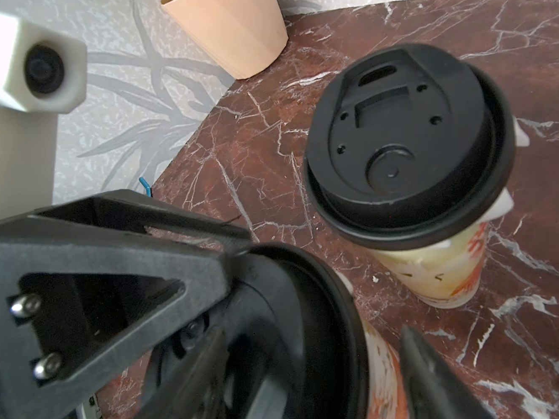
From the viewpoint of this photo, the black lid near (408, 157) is 4 inches away.
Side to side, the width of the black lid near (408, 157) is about 3 inches.
